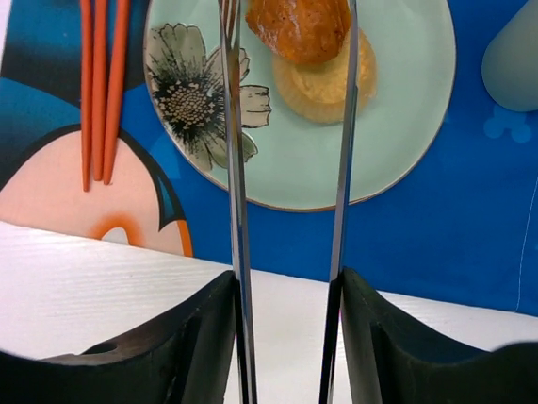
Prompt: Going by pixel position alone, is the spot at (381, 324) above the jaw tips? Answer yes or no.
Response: No

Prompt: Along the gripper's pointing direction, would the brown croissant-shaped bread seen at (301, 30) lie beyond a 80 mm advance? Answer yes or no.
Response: Yes

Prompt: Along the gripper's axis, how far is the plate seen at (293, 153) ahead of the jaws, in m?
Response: 0.119 m

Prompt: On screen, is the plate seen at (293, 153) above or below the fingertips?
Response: Above

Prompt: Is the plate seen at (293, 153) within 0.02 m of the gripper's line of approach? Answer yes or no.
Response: No

